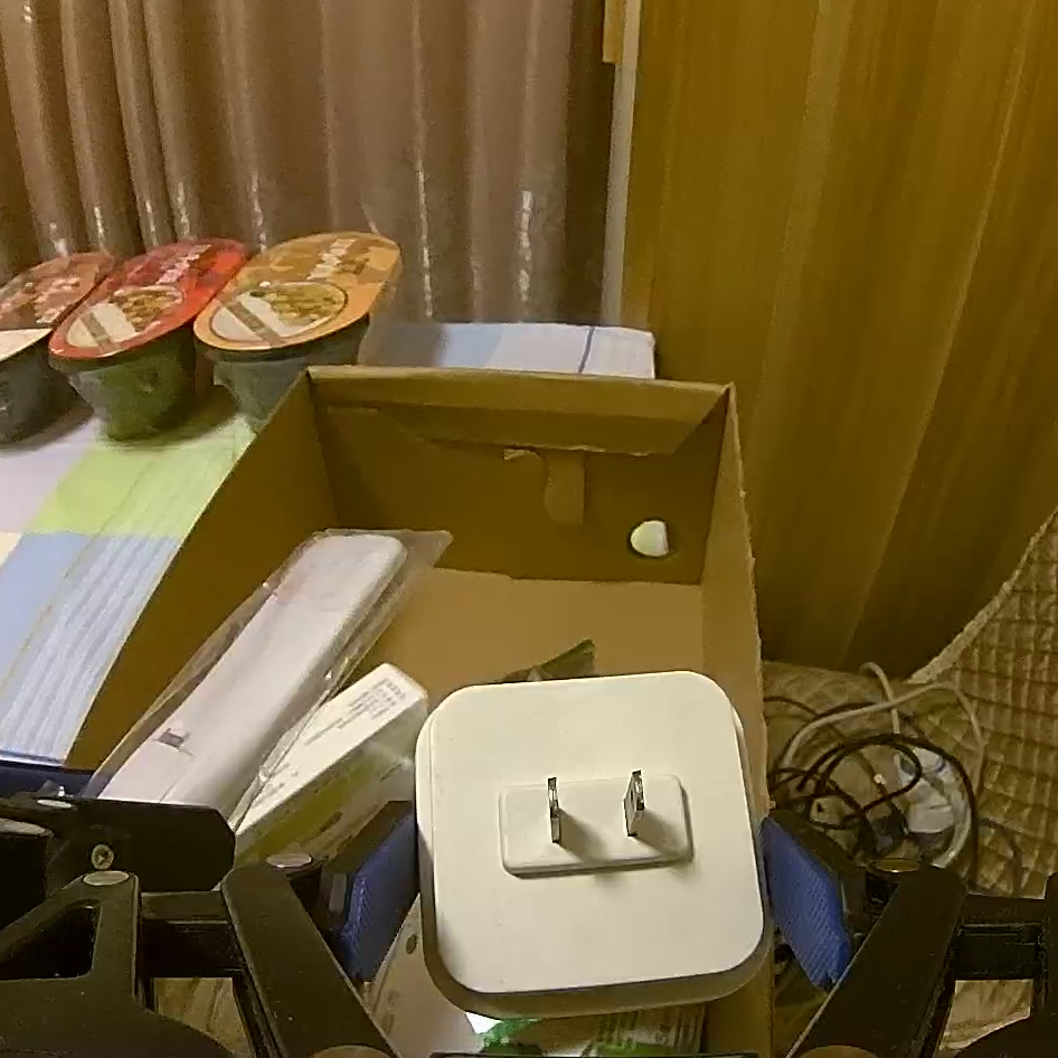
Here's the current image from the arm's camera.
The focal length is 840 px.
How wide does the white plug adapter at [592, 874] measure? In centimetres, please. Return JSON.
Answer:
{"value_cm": 4.8}
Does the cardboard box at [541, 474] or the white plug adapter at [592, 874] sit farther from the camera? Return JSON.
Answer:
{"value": "cardboard box"}
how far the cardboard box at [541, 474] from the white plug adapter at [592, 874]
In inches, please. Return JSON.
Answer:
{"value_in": 12.6}
